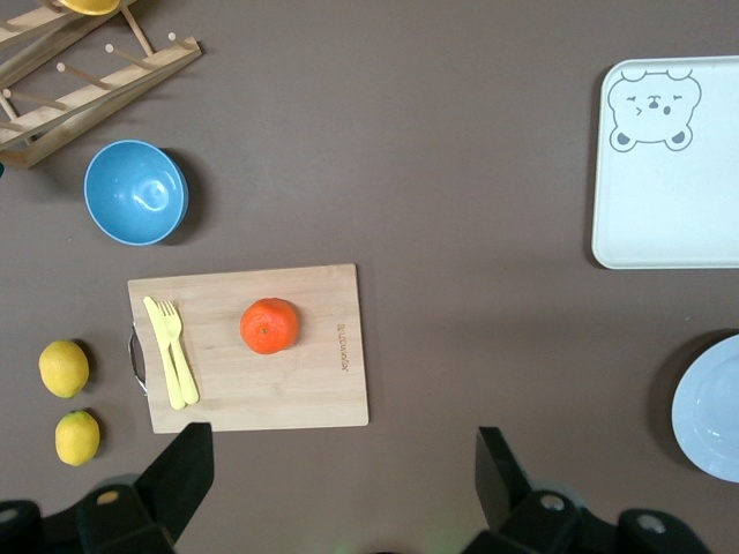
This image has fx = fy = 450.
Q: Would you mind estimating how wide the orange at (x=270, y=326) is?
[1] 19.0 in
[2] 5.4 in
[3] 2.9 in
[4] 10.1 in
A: 3
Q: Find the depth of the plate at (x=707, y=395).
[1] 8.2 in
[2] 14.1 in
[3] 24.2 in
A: 3
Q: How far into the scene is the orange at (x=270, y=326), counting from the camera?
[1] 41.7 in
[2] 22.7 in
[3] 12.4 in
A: 2
